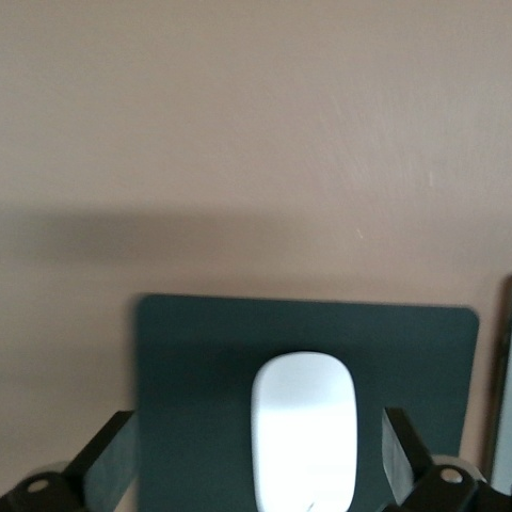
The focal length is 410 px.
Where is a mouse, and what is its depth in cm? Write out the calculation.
Position in the image: (305, 427)
Edges: (251, 431), (357, 431)
Size in pixels = 357 - 251 = 106 px
Real size ~ 6.5 cm
Depth = focal length * real size / size in pixels = 410 * 6.5 / 106 = 25.1 cm
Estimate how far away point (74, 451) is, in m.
0.25
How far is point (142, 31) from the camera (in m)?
0.21
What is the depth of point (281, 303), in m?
0.24
